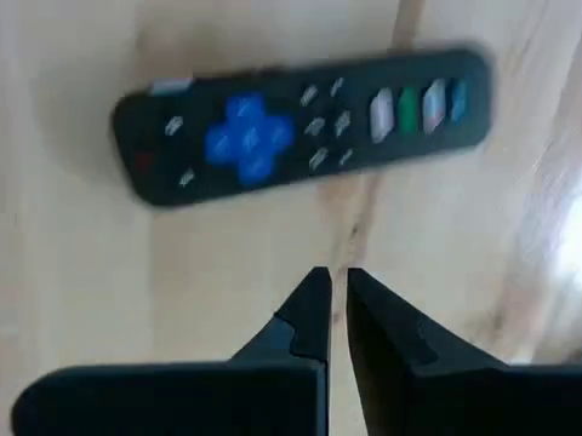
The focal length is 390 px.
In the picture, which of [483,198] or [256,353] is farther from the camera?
[483,198]

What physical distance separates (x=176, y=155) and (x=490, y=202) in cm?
15.5

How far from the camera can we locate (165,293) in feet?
0.60

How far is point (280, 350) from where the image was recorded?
0.06 metres

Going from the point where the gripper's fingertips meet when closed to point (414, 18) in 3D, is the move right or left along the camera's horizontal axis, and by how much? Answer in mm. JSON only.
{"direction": "right", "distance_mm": 35}

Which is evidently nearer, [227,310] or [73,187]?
[73,187]

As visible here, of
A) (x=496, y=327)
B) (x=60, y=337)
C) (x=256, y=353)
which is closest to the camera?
(x=256, y=353)

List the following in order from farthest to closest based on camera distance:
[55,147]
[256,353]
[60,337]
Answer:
[60,337]
[55,147]
[256,353]

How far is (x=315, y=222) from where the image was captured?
0.18 metres

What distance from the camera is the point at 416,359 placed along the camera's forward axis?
0.194ft

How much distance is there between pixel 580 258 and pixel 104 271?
10.12 inches

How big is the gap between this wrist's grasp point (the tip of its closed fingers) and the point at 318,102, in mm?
73

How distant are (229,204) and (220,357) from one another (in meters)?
0.08

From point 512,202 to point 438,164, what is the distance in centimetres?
5.2

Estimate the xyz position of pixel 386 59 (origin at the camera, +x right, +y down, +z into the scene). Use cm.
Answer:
(3.6, -6.0, 14.8)

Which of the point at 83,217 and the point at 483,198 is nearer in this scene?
the point at 83,217

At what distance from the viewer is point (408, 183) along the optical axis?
186 mm

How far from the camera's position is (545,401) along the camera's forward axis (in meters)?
0.04

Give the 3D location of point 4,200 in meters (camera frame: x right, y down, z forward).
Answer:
(-0.110, -0.007, 0.156)

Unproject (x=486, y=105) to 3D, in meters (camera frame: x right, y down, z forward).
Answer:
(0.084, -0.048, 0.163)

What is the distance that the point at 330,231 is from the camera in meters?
0.19

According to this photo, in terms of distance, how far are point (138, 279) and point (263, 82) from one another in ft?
0.33

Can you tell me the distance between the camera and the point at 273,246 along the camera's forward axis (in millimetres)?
184

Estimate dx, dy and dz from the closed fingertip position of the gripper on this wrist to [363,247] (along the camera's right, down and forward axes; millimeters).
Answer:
(20, -4, 84)

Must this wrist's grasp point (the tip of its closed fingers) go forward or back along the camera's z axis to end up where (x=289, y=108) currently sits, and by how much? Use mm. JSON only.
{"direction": "forward", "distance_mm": 37}

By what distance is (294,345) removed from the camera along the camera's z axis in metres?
0.06

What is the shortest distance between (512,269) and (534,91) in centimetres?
9.7
